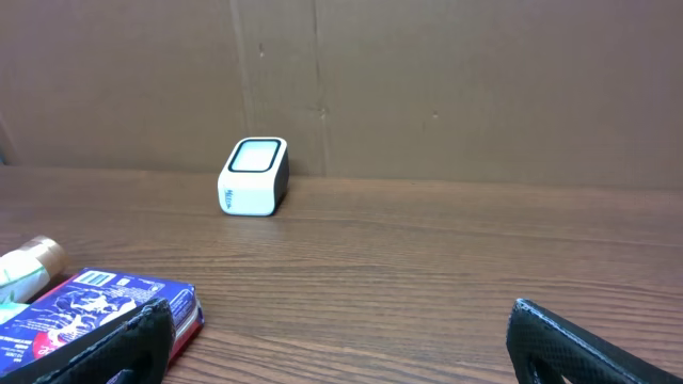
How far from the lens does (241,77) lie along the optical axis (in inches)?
24.50

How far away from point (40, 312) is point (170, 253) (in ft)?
0.606

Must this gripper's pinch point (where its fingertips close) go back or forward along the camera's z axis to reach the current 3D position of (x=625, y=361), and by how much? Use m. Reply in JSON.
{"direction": "back", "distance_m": 0.034}

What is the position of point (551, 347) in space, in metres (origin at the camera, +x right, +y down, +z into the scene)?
(0.047, 0.034, 0.075)

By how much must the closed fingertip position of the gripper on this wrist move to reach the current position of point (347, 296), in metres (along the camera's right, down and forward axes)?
(0.010, 0.076, 0.271)

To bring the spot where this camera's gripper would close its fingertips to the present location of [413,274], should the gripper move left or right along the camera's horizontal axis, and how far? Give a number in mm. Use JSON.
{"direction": "right", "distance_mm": 85}

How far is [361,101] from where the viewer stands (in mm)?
595

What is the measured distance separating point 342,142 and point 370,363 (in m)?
0.414

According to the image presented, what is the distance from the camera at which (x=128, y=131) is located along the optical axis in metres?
0.725

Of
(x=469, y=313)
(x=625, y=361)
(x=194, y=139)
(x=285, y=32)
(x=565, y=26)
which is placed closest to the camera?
(x=625, y=361)

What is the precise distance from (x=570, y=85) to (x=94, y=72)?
856 mm

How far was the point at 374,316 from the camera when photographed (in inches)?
13.34

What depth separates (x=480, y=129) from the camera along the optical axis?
0.571 metres

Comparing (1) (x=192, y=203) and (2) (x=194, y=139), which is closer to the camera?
(1) (x=192, y=203)

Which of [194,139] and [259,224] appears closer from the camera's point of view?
[259,224]

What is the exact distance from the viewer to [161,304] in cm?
9.1

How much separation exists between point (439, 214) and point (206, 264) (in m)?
0.328

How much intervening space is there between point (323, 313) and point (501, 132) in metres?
0.419

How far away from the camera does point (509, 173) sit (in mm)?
590

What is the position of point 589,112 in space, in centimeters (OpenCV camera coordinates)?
(38.6, -12.0, 52.7)

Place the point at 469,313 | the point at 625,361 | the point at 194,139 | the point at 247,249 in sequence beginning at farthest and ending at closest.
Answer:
the point at 194,139 > the point at 247,249 > the point at 469,313 > the point at 625,361

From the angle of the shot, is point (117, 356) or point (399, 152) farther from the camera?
point (399, 152)

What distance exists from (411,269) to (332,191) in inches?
9.43

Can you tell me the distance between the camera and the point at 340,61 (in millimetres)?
574

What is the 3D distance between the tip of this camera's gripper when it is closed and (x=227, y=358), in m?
0.255

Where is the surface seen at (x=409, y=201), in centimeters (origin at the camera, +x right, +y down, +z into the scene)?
(11.3, 1.7, 55.5)

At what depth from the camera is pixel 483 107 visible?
55.6 centimetres
